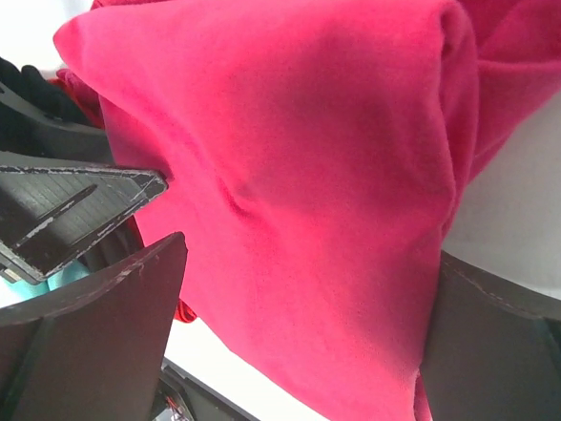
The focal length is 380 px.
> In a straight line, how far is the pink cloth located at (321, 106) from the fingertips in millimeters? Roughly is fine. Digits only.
55
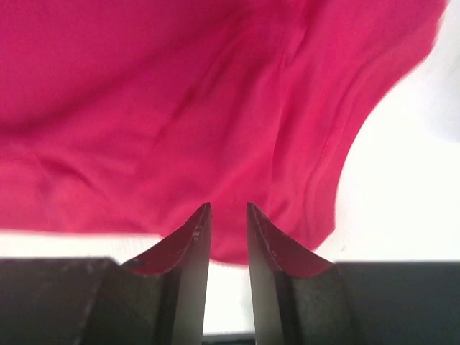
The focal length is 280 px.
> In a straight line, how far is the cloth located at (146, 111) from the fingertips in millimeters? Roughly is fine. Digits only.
89
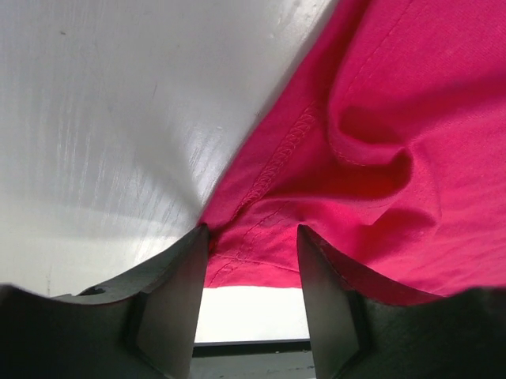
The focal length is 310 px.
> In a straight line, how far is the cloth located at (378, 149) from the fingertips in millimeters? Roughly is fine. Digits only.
69
